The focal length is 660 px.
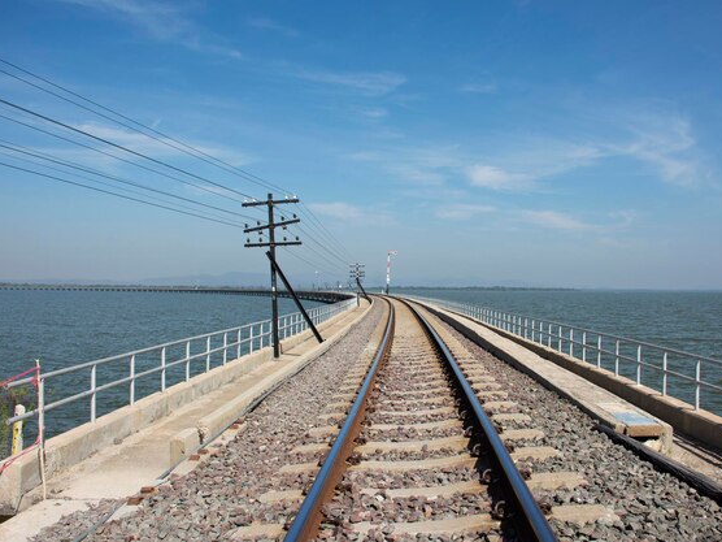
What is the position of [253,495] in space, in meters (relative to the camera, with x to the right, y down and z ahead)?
(-1.05, 2.20, 6.44)

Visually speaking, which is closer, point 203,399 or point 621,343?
point 203,399

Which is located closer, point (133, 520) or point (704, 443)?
point (133, 520)

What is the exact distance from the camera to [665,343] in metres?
45.3

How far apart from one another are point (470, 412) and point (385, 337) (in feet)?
50.7

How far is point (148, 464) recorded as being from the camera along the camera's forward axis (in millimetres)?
8605

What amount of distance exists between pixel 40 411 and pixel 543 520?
19.7 ft

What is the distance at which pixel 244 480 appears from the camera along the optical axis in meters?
7.12

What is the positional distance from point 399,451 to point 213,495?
2337mm

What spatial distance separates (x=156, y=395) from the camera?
477 inches

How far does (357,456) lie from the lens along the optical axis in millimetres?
7390

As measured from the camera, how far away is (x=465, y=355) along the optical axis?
18834 mm

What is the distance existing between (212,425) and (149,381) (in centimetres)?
1997

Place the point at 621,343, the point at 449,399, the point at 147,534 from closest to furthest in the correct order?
the point at 147,534, the point at 449,399, the point at 621,343

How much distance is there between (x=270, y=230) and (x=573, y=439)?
17.7m

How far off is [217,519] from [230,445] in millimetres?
3011

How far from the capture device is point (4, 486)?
699 cm

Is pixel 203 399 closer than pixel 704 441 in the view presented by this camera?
No

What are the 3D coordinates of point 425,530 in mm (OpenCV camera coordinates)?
(517, 2086, 5249)

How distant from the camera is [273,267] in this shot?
24374 mm

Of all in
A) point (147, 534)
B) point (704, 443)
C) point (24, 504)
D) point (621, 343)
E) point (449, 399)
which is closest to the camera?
point (147, 534)

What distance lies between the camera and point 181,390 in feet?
41.8

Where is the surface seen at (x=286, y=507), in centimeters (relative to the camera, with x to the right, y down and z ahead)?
(-67, 212, 589)
